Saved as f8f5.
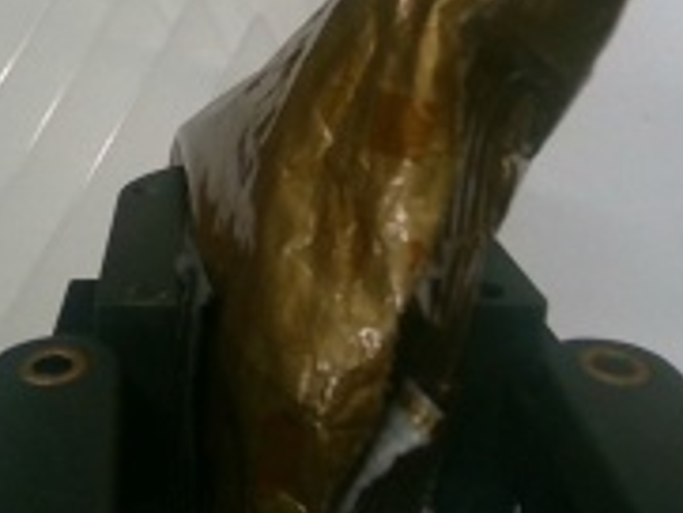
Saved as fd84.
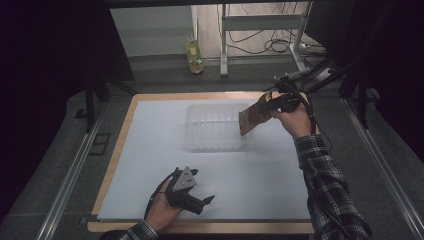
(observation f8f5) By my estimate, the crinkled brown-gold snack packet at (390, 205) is 2.7 in from the camera.
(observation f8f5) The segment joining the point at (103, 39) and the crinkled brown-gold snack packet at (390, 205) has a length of 9.4 in.
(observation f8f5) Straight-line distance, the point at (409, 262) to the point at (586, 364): 0.9 in.
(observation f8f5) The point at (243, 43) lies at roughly 10.3 in from the camera.
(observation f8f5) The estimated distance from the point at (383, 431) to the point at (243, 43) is 8.4 in.
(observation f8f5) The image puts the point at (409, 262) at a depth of 2.7 in.
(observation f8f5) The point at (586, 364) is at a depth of 3.1 in.
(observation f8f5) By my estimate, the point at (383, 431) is 2.8 in from the camera.
